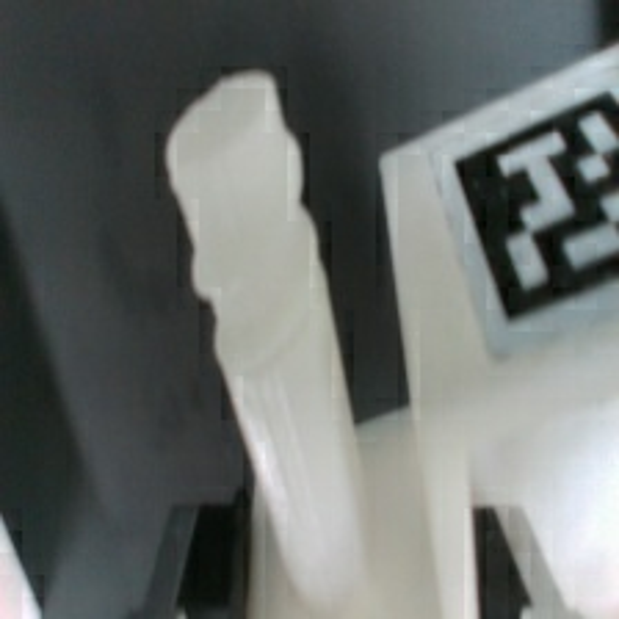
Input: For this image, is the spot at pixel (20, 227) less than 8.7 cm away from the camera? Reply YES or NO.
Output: NO
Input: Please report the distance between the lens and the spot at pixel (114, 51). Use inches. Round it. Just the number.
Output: 5
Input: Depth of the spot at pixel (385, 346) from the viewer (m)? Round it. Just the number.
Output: 0.15
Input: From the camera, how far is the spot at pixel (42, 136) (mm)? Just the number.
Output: 126
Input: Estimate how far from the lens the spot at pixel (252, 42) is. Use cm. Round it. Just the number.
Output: 12
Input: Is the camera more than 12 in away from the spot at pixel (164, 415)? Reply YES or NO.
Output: NO
